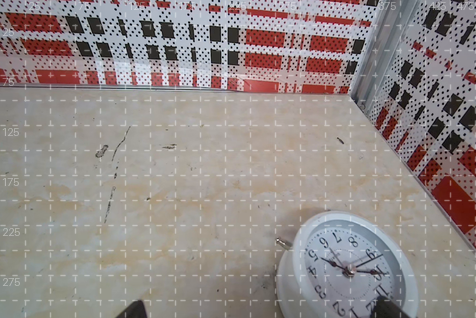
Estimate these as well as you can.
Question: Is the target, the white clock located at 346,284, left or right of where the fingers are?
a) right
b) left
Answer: a

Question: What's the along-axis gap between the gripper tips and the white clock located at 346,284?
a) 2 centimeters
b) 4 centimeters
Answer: b

